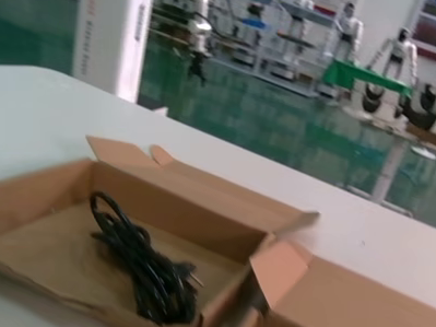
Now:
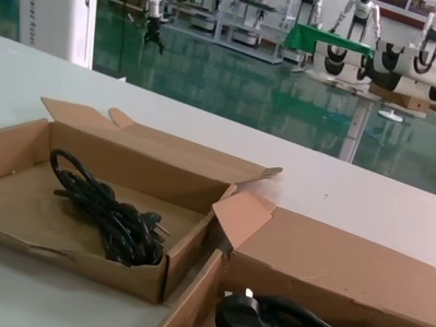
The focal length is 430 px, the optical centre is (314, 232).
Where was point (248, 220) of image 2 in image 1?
[285, 273]
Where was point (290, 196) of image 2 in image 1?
[326, 242]
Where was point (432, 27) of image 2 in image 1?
out of view
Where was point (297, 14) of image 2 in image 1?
[335, 51]
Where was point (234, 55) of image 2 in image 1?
[271, 87]
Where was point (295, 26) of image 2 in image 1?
[333, 63]
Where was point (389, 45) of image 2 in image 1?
[427, 86]
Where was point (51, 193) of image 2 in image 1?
[88, 234]
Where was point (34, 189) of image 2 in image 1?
[71, 230]
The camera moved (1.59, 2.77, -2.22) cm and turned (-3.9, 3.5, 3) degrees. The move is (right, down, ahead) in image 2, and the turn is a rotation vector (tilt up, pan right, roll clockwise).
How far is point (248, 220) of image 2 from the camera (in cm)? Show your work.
In image 1: (285, 273)
Lens distortion: small
With the camera's turn undone = (285, 273) rotated by (3.9, -3.5, -3) degrees = (260, 246)
Parallax in y = 246 - 220 = 26 px
Pixels from centre = 246 - 232 = 14 px
Depth = (focal length × move down - pixels from centre × move ahead) / parallax = (430 × 2.77 - 14 × (-2.22)) / 26 = (1191.1 - (-31.08)) / 26 = 1222.18 / 26 = 47.0 cm
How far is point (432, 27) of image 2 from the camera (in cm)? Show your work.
In image 1: out of view, so can't triangulate
Depth by eye ≈ 428.8 cm
